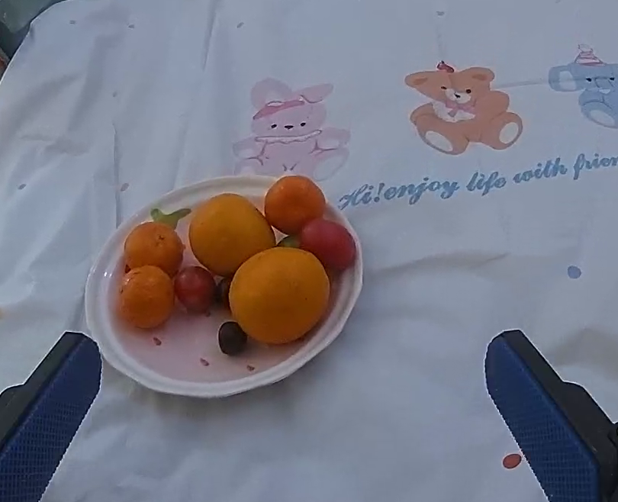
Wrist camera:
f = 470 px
Operator: Depth to pixel (x=596, y=12), please. Use a full sentence.
Robot: Measured from the camera, pixel (x=596, y=12) is 487 mm away.
Operator: Relative to the camera, is pixel (x=420, y=433) nearer than pixel (x=591, y=108)?
Robot: Yes.
Operator: Is it pixel (x=541, y=430) or pixel (x=265, y=136) that's farther from the camera? Use a full sentence.
Robot: Of pixel (x=541, y=430) and pixel (x=265, y=136), the camera is farther from pixel (x=265, y=136).
Operator: What's the distance to pixel (x=255, y=128) from the camera position? Use a full sentence.
Robot: Seen from the camera, pixel (x=255, y=128) lies at a depth of 455 mm.
Operator: For this image, determine the depth of pixel (x=288, y=488). Use a full sentence.
Robot: The depth at pixel (x=288, y=488) is 233 mm.
Operator: How far is it from pixel (x=255, y=128) over to pixel (x=591, y=108)? Use a full sentence.
Robot: distance from pixel (x=255, y=128) to pixel (x=591, y=108) is roughly 333 mm
